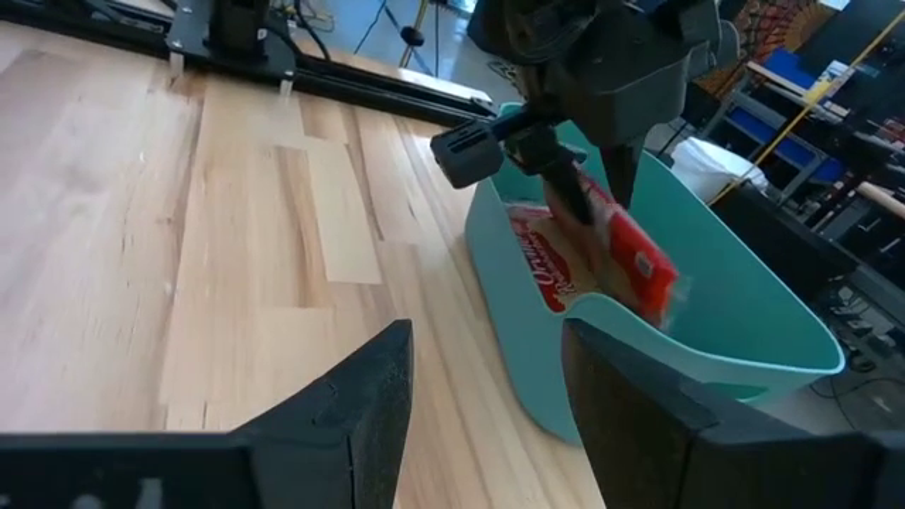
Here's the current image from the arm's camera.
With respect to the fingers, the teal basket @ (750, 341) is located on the right.
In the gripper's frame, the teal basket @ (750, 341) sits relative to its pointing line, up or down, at 117 mm down.
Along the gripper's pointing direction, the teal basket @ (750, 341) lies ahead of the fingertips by 189 mm.
